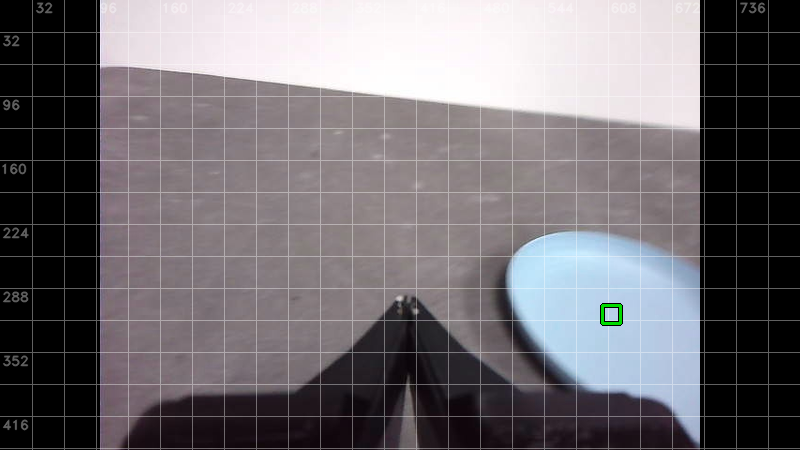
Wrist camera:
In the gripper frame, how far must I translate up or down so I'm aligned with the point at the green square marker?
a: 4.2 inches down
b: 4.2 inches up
a: 4.2 inches down

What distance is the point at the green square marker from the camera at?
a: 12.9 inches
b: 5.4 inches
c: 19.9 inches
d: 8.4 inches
a: 12.9 inches

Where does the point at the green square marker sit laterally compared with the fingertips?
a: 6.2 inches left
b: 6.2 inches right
b: 6.2 inches right

